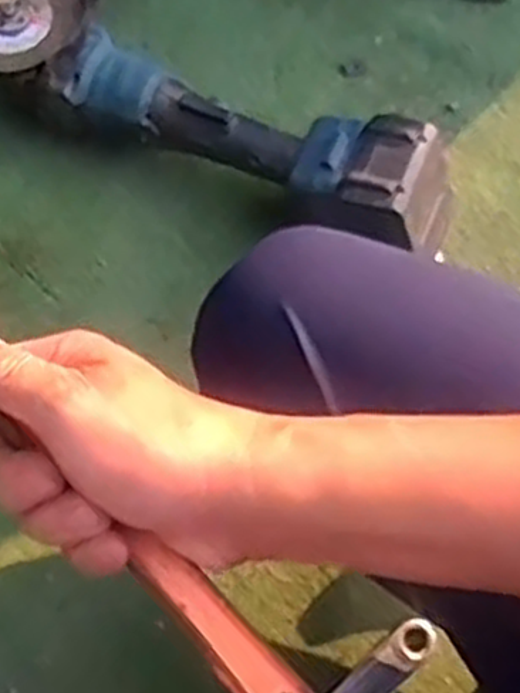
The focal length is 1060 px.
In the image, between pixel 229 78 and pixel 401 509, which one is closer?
pixel 401 509

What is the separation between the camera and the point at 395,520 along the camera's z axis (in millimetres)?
378

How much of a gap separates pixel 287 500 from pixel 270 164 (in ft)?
1.418

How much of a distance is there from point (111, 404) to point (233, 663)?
0.381 ft

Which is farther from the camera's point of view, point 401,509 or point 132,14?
point 132,14

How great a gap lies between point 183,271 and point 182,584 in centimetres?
41.4

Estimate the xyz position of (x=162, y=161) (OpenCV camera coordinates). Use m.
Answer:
(-0.076, -0.144, 0.817)

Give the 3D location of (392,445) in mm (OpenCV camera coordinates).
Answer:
(47, 35, 384)

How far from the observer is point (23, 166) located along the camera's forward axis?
31.53 inches

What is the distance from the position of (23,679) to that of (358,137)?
439 millimetres

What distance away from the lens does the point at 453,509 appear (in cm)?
37.3

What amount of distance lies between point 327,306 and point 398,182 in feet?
0.628

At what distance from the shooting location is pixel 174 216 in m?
0.811

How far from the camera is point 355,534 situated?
0.382 meters

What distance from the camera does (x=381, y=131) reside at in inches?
29.06

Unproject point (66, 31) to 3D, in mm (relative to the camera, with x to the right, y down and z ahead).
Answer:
(-140, -227, 756)

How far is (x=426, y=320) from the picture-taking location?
0.548m

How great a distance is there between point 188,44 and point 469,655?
1.790 ft

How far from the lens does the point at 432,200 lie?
75.8 centimetres

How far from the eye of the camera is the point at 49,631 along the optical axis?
2.334 ft
